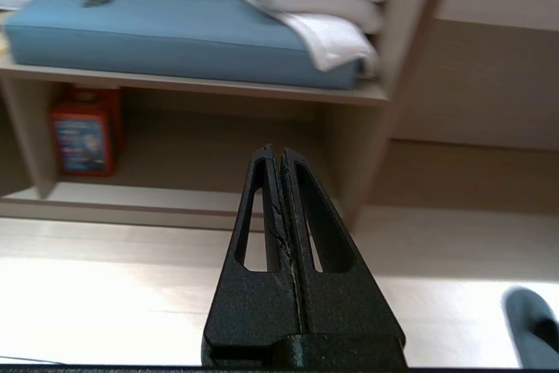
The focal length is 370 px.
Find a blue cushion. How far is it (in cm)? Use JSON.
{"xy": [173, 30], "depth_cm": 71.5}
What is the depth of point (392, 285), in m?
0.912
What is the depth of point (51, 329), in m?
0.744
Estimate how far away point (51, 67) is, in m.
0.726
